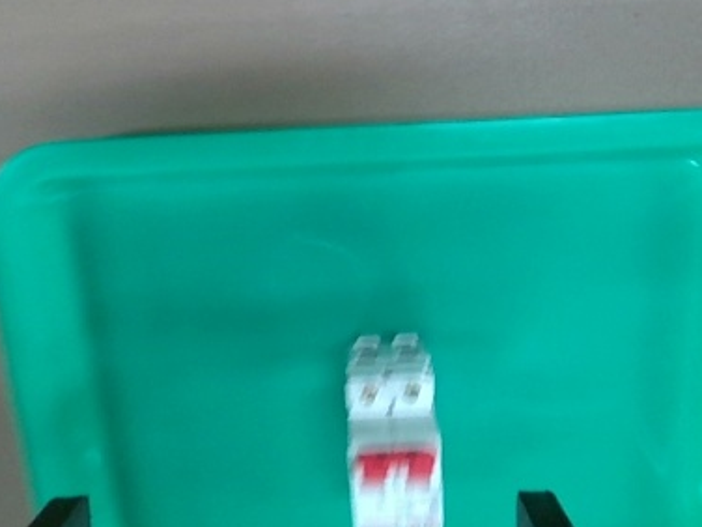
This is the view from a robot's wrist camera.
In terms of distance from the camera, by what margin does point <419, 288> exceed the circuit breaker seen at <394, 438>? 5cm
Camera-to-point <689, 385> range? 34cm
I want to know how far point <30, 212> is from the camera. 30cm
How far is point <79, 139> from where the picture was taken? 31cm
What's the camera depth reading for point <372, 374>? 31cm
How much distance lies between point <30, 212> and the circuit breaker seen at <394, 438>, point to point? 18cm
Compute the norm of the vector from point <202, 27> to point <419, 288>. 15cm
